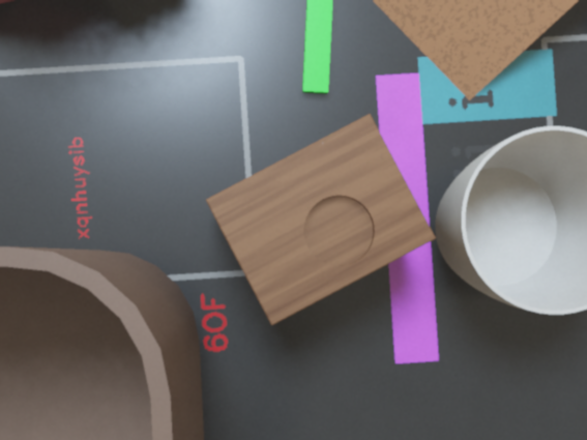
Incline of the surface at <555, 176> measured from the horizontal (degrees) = 79
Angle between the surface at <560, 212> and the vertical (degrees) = 14
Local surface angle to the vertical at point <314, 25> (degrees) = 90
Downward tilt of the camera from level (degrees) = 84
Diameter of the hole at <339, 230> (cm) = 3.2
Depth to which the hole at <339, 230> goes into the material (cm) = 0.3
